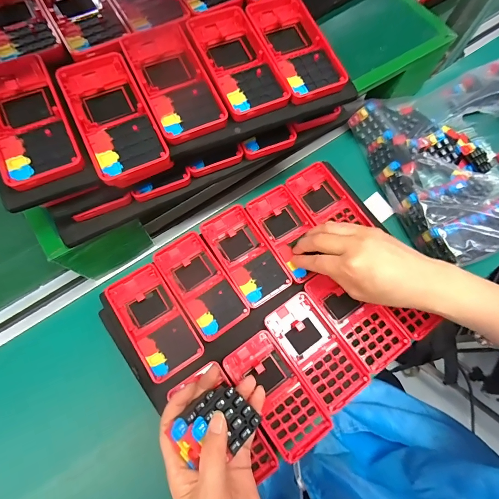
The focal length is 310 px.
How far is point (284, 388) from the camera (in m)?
0.327
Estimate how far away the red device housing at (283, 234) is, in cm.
39.3
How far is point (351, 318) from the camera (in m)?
0.356
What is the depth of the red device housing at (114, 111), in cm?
28.4
